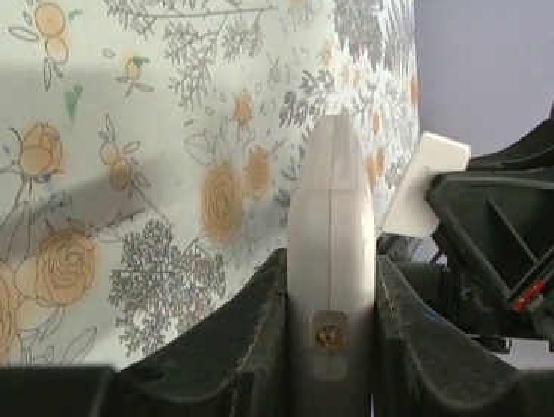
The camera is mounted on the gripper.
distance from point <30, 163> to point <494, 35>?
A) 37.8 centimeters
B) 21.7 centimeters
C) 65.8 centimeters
C) 65.8 centimeters
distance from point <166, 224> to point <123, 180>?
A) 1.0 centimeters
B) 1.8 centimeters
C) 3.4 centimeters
C) 3.4 centimeters
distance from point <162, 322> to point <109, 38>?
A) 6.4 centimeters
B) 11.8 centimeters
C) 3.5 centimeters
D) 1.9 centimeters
B) 11.8 centimeters
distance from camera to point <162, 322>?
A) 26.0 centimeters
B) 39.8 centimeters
A) 26.0 centimeters
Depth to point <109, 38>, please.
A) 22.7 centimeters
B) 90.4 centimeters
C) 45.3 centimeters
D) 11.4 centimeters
A) 22.7 centimeters
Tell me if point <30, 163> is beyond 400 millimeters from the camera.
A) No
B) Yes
A) No
